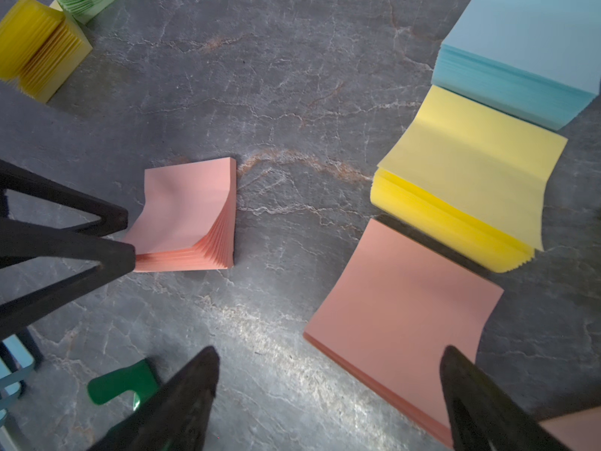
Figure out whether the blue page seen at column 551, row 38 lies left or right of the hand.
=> right
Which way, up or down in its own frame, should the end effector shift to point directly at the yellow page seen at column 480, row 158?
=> up
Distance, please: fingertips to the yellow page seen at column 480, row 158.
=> 12.8 centimeters
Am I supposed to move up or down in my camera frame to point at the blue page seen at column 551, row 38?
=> up
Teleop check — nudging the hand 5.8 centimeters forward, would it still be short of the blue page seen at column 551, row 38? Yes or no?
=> yes
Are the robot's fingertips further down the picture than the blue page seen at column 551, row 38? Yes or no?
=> yes
